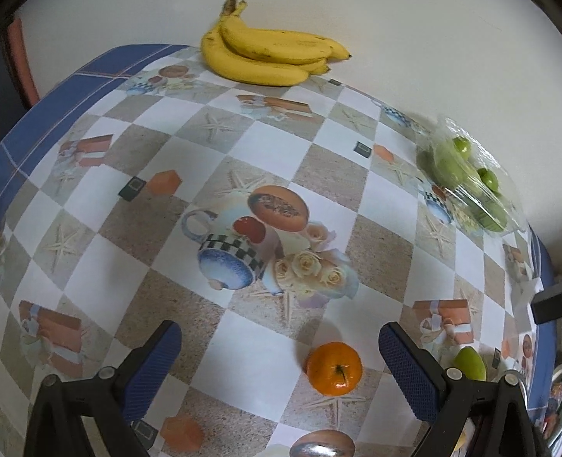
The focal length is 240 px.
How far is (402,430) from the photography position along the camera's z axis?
126 mm

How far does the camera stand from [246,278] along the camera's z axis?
16.7 cm

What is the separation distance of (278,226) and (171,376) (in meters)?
0.14

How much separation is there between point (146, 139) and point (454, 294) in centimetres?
35.9

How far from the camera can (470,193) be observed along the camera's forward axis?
0.23 m

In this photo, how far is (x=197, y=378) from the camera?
5.06 inches

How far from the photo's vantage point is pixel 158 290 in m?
0.15

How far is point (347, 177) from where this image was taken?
227 millimetres

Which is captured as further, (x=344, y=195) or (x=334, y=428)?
(x=344, y=195)

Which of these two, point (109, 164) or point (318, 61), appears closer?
point (109, 164)

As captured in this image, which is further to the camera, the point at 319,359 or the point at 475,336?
the point at 475,336

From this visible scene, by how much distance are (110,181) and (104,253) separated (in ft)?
0.24

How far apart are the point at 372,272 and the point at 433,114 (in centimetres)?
32.0

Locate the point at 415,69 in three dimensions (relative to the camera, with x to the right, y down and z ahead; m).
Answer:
(0.207, -0.256, 0.267)

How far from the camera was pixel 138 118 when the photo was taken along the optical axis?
8.83 inches

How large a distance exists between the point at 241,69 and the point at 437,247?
323 millimetres

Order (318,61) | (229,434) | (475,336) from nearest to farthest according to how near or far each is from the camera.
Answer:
(229,434)
(475,336)
(318,61)

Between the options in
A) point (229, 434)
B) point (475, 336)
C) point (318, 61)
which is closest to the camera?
point (229, 434)

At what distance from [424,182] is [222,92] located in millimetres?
277

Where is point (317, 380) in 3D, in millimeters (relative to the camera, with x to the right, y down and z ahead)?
(23, 92, 123)

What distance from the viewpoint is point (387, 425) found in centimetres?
12.8

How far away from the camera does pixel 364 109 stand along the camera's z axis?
0.31 metres

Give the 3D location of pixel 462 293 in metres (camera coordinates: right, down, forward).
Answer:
(0.197, 0.064, 0.195)
